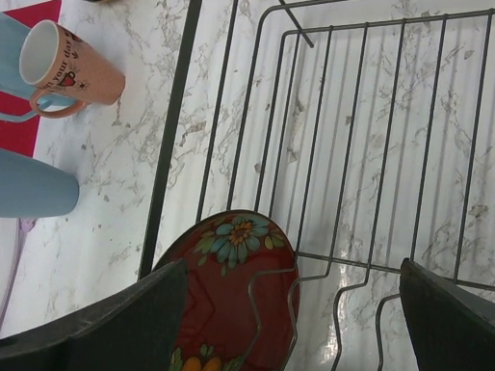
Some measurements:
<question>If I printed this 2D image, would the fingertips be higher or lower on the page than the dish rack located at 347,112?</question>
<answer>In the 2D image, the fingertips appear lower than the dish rack located at 347,112.</answer>
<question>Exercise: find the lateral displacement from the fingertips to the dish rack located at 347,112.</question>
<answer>That's 4.7 cm to the right.</answer>
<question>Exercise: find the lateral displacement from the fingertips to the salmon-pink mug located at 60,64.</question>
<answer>That's 23.4 cm to the left.</answer>
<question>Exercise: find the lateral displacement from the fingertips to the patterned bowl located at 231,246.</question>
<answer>That's 4.1 cm to the left.</answer>
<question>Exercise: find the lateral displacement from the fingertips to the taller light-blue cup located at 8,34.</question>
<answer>That's 30.0 cm to the left.</answer>
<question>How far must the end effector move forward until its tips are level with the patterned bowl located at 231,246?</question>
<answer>6.9 cm from the fingertips.</answer>
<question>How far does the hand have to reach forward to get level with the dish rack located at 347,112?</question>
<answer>That'd be 19.8 cm.</answer>
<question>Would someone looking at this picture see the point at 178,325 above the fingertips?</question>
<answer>No.</answer>
